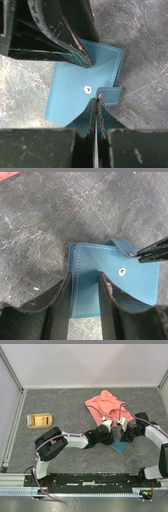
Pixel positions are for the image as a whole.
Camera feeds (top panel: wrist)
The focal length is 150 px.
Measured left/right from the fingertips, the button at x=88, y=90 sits 0.010 m to the left.
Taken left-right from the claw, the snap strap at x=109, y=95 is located 0.014 m to the right.
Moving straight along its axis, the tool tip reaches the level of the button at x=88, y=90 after 0.020 m.
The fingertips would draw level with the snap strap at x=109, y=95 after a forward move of 0.011 m.
